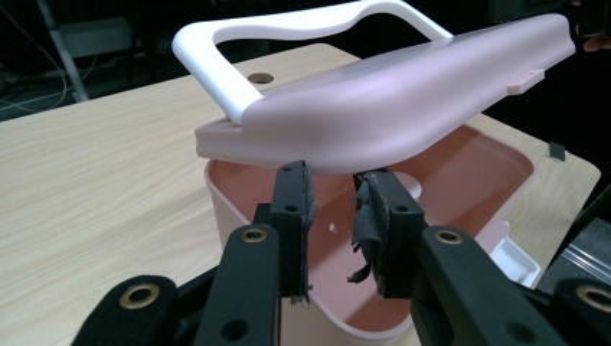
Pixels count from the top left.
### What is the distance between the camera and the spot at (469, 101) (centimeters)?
11.6

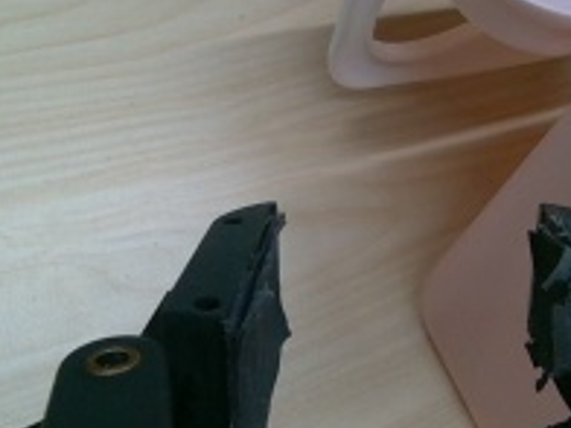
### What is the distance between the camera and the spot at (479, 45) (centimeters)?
26.0

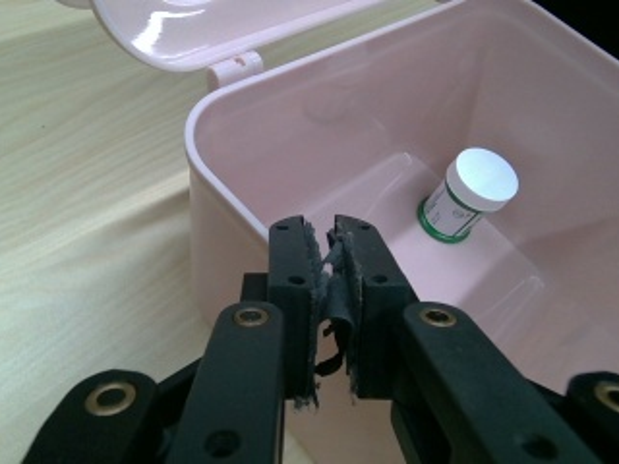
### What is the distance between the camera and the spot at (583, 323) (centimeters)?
27.8

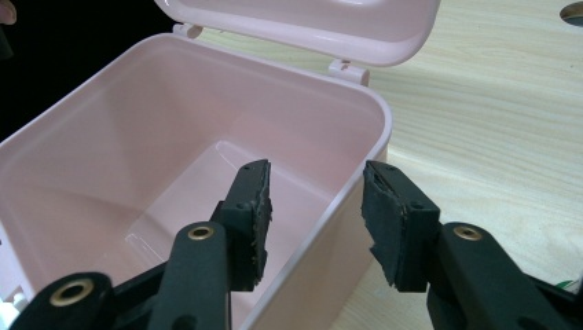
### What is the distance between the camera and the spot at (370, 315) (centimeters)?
19.8

